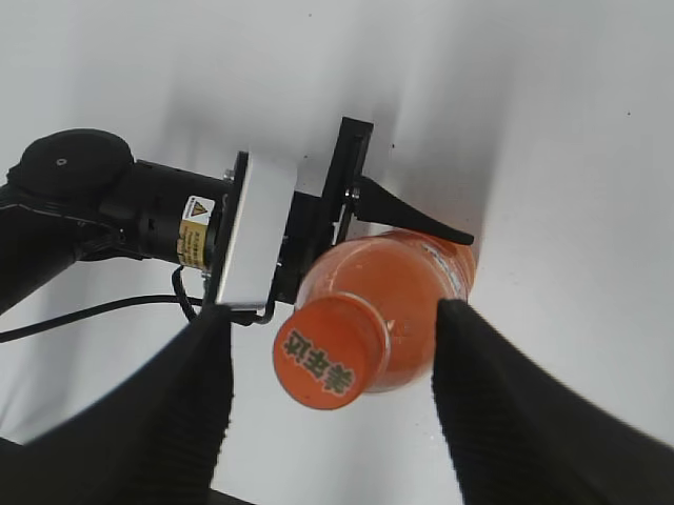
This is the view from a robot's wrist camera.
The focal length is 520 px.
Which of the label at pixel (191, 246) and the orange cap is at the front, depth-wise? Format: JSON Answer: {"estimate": "orange cap"}
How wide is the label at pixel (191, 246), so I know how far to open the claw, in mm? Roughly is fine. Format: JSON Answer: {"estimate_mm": 18}
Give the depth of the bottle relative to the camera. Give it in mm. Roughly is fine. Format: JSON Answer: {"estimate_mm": 176}
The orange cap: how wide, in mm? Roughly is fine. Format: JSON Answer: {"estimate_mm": 41}
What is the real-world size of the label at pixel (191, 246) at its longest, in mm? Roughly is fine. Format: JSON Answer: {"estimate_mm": 50}
